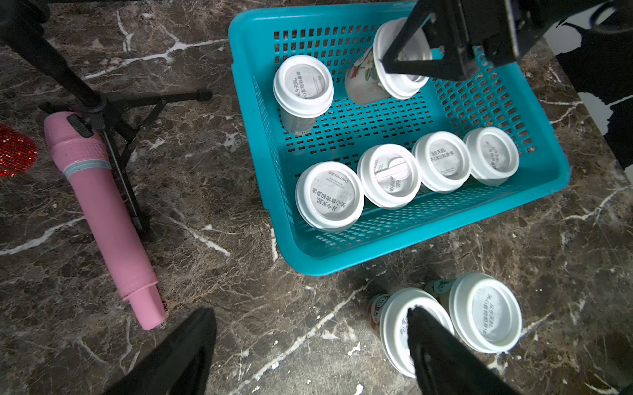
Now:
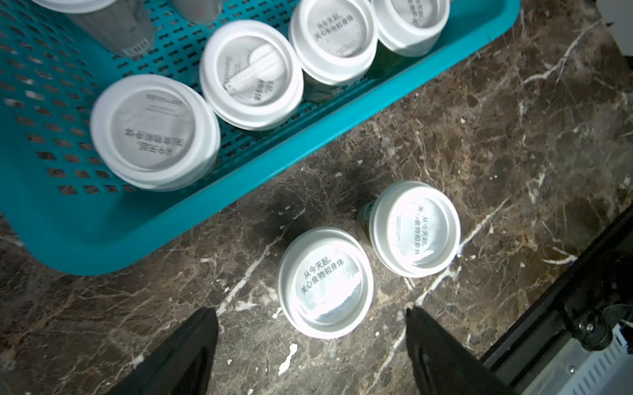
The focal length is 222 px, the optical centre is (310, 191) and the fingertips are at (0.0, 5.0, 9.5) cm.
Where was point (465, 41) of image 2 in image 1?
[532, 191]
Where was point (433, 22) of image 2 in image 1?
[507, 169]
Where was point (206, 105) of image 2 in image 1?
[360, 186]
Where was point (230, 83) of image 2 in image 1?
[376, 176]
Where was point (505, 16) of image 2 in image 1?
[560, 180]
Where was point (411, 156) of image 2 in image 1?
[471, 253]
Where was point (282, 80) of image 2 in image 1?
[406, 181]
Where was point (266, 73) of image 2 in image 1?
[397, 175]
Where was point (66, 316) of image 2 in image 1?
[207, 299]
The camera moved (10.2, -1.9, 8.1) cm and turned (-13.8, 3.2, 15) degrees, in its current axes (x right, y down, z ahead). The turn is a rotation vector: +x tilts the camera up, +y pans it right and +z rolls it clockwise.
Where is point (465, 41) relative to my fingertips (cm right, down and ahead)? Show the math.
In image 1: (532, 191)
Lens distortion: small
Without the rotation = (532, 191) rotated by (13.8, -3.2, -15) degrees = (506, 81)
Disparity in x = 506 - 465 = 41 px
Pixels from centre = 506 - 310 = 196 px
Depth = (focal length * move right - pixels from centre * move ahead) / disparity = (222 * 10.2 - 196 * 8.1) / 41 = (2264.4 - 1587.6) / 41 = 676.8 / 41 = 16.5 cm
Right of the camera ≈ 11.5 cm
Down from the camera ≈ -10.4 cm
From the fingertips = (right, down, depth) - fingertips = (11.5, -10.4, 16.5) - (0.0, 5.0, 9.5) = (11.5, -15.4, 7.0) cm
Between the fingers? no
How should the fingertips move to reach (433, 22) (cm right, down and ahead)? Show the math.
In image 1: (507, 169)
Lens distortion: small
Without the rotation = (507, 169) rotated by (13.8, -3.2, -15) degrees = (481, 64)
Disparity in x = 481 - 433 = 48 px
Pixels from centre = 481 - 310 = 171 px
Depth = (focal length * move right - pixels from centre * move ahead) / disparity = (222 * 10.2 - 171 * 8.1) / 48 = (2264.4 - 1385.1) / 48 = 879.3 / 48 = 18.3 cm
Right of the camera ≈ 10.1 cm
Down from the camera ≈ -13.1 cm
From the fingertips = (right, down, depth) - fingertips = (10.1, -13.1, 18.3) - (0.0, 5.0, 9.5) = (10.1, -18.1, 8.8) cm
Between the fingers? no
